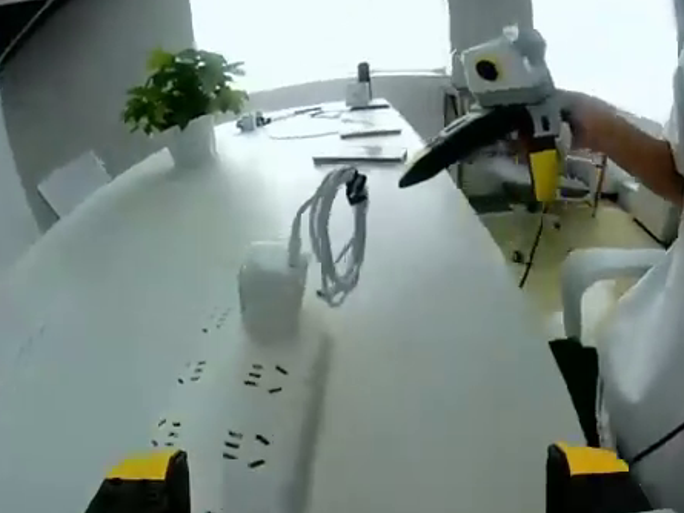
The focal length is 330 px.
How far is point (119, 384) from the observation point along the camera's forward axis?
0.681ft

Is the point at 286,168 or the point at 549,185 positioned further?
the point at 286,168

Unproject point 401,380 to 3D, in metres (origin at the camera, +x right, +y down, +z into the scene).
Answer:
(0.037, 0.076, 0.189)

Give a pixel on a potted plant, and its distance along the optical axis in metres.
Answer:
(182, 88), 0.684 metres

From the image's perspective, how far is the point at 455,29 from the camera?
5.487ft

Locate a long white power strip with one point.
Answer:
(246, 449)

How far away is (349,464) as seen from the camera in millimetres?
146

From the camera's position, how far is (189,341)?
24.2cm

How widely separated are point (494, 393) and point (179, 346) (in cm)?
23.8

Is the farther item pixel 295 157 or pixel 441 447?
pixel 295 157

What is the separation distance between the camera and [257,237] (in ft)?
1.23

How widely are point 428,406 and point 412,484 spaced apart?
0.05m

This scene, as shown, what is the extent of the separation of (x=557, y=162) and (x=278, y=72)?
2.15 metres

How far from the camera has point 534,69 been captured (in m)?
0.23

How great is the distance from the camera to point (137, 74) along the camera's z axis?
74.03 inches

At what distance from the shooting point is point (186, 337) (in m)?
0.25

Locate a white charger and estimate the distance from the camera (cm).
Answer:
(268, 289), 18.9 cm

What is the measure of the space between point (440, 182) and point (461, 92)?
157.7 cm

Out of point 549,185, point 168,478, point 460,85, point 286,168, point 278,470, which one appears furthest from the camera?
point 460,85

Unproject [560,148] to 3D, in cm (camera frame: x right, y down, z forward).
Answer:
(19.5, -10.7, 23.9)

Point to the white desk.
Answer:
[437,380]
